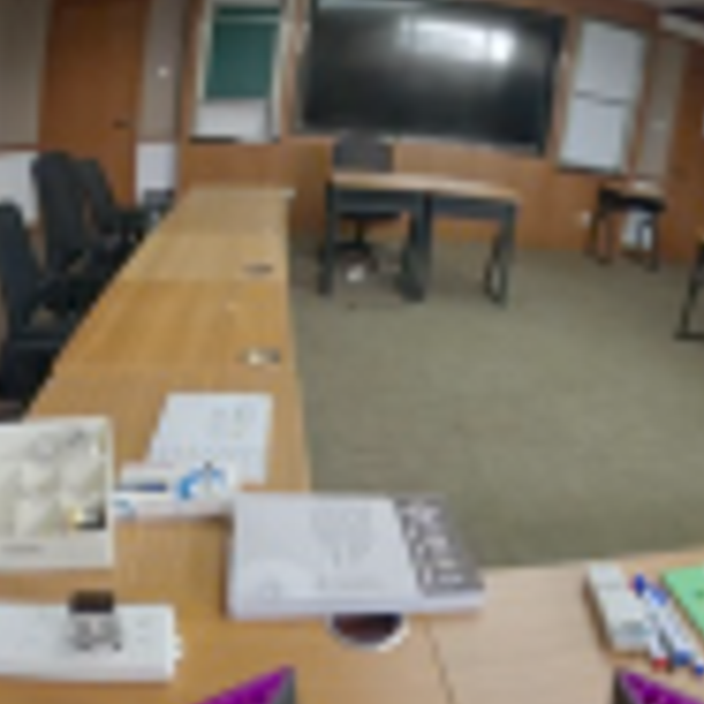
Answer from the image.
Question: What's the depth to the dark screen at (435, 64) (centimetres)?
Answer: I'd say 541.5 centimetres.

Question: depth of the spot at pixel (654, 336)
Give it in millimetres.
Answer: Estimated at 4139 millimetres.

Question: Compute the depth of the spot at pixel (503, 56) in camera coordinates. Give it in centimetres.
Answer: I'd say 545.9 centimetres.

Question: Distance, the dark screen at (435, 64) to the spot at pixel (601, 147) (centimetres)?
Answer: They're about 186.2 centimetres apart.

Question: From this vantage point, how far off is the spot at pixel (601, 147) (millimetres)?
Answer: It's roughly 5957 millimetres from the lens.

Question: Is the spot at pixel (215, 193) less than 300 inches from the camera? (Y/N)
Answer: Y

